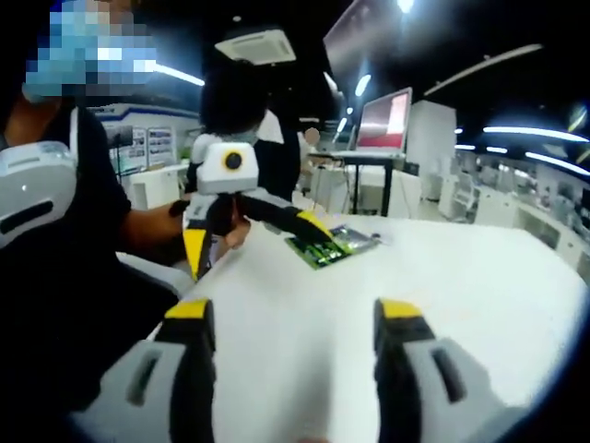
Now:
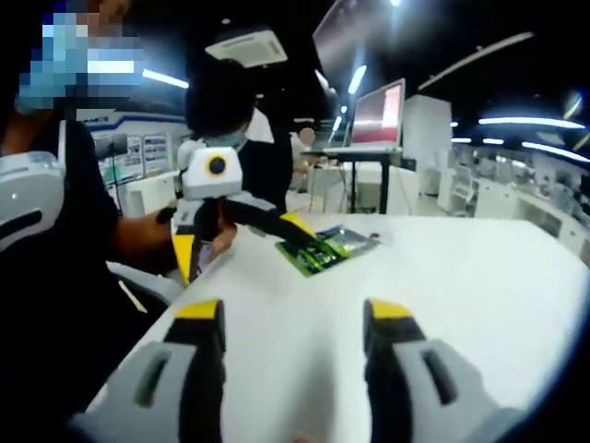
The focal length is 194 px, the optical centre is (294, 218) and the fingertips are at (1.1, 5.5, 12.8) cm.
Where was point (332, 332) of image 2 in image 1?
[332, 331]
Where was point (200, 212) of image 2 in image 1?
[213, 207]
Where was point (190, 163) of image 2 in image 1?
[206, 158]
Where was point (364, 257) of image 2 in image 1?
[366, 255]
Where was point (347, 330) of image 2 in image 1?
[347, 330]
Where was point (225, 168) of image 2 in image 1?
[241, 164]
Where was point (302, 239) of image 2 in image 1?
[314, 235]
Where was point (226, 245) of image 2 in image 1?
[239, 241]
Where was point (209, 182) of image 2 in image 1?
[225, 177]
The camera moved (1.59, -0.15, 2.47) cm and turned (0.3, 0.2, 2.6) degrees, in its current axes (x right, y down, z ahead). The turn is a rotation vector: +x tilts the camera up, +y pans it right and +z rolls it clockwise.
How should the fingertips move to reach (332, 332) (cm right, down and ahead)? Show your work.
In image 1: (332, 331)
Lens distortion: too large to triangulate
Depth ≈ 16.9 cm
Right of the camera ≈ 3.8 cm
Down from the camera ≈ 11.6 cm
Offset = (right, down, depth) - fingertips = (3.8, 11.6, 16.9) - (1.1, 5.5, 12.8) = (2.7, 6.1, 4.1) cm
Between the fingers? no
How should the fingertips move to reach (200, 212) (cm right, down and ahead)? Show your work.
In image 1: (213, 207)
Lens distortion: too large to triangulate
Depth ≈ 22.2 cm
Right of the camera ≈ -11.7 cm
Down from the camera ≈ -0.7 cm
Offset = (right, down, depth) - fingertips = (-11.7, -0.7, 22.2) - (1.1, 5.5, 12.8) = (-12.8, -6.2, 9.4) cm
Between the fingers? no
